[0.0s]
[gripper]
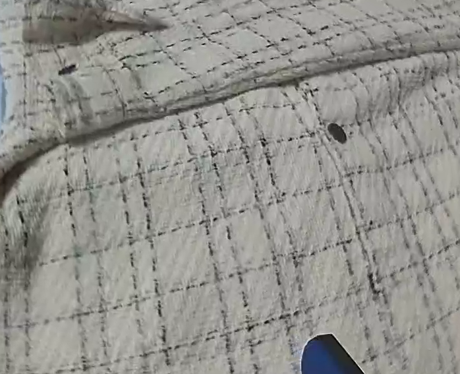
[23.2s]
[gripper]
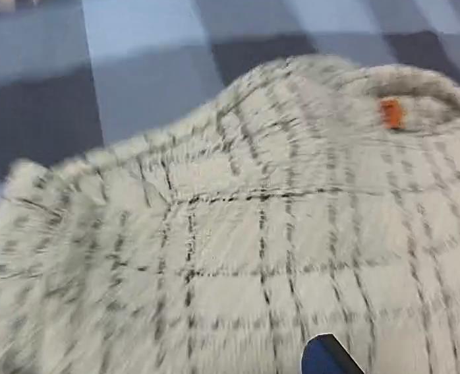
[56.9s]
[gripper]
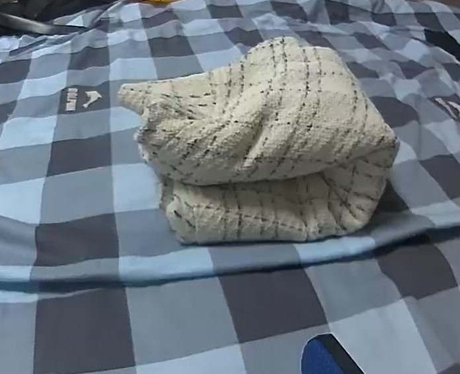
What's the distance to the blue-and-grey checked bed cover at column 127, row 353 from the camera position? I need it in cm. approx. 26.3 cm
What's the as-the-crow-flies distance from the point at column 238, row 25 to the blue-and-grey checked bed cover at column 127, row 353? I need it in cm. approx. 66.9 cm
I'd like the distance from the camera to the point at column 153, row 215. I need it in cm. approx. 37.3 cm
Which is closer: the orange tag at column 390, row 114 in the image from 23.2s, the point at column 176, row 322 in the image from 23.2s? the point at column 176, row 322 in the image from 23.2s
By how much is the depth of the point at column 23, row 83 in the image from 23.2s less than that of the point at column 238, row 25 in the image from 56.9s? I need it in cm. 57.0 cm
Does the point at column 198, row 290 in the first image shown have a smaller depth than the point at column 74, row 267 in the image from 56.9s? yes
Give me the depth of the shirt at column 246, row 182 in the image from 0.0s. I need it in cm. approx. 23.8 cm
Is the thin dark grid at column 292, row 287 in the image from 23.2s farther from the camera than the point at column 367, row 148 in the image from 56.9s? no
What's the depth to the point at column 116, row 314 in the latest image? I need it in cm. approx. 28.7 cm
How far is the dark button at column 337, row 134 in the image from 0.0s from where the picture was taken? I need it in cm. approx. 25.7 cm
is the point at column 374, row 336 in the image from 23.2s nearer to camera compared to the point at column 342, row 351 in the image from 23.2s no
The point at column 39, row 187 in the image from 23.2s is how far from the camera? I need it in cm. approx. 15.0 cm
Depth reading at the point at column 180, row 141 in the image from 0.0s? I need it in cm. approx. 25.0 cm
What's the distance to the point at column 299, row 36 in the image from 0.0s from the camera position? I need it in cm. approx. 29.3 cm
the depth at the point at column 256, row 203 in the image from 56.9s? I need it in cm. approx. 34.0 cm
